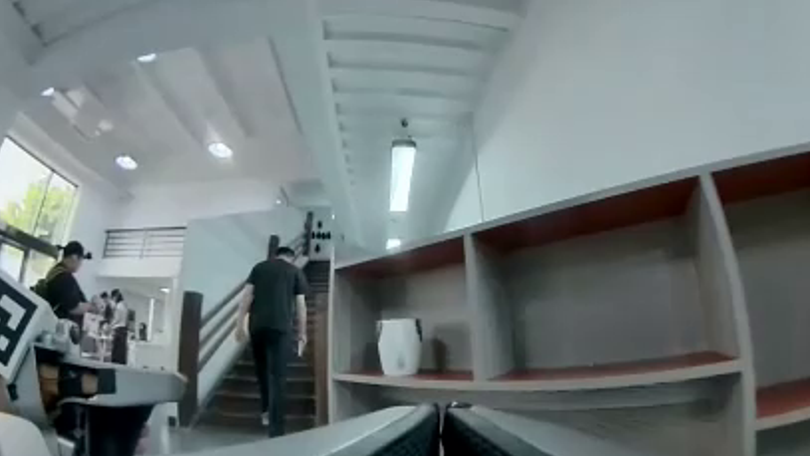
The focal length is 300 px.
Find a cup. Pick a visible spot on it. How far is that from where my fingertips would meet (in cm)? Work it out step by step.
Where the fingertips would meet: pixel (429, 390), depth ≈ 10.7 cm
Cup: pixel (397, 347), depth ≈ 47.3 cm
Ahead = object depth - fingertip depth = 47.3 - 10.7 = 36.6 cm
Right of the fingertips ≈ -7.6 cm
Down from the fingertips ≈ 10.6 cm
Distance = √(ahead² + right² + down²) = √(36.6² + (-7.6)² + 10.6²) = 38.9 cm
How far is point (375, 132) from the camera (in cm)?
257.5
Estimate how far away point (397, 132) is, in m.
2.594
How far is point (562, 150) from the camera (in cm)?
113.7
